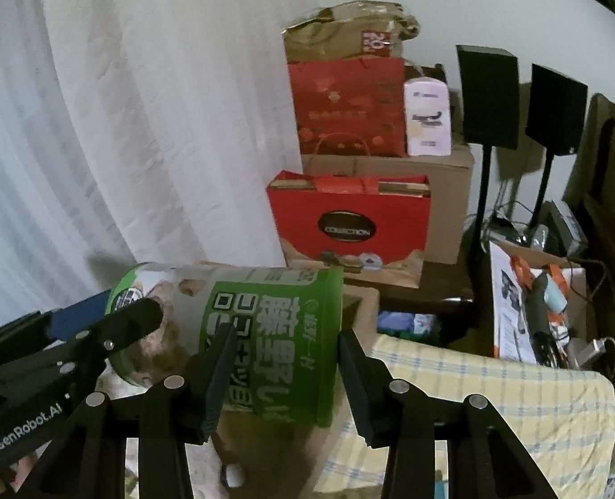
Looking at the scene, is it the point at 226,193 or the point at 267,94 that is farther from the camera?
the point at 267,94

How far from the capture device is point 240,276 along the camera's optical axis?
14.7cm

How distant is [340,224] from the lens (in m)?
0.539

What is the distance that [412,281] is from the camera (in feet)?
1.897

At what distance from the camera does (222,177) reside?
378mm

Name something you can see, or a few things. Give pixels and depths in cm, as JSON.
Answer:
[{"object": "yellow checked cloth", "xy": [493, 388], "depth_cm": 23.3}, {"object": "red bag", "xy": [351, 227], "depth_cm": 53.5}]

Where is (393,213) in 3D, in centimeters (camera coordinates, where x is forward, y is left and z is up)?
(48.3, -15.8, 6.6)

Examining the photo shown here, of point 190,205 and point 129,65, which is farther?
point 190,205

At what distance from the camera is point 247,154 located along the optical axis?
0.378 meters

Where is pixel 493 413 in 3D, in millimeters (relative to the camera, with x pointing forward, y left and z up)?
(57, -57, -47)

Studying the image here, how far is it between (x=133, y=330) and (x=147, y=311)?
0.044ft

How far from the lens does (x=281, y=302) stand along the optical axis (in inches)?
4.98

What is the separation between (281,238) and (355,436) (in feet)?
1.477

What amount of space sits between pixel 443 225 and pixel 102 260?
62.6 cm

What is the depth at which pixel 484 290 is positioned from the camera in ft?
1.722

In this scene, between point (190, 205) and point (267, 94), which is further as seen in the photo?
point (267, 94)

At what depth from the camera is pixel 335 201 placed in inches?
19.91

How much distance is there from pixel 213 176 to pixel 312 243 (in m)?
0.281
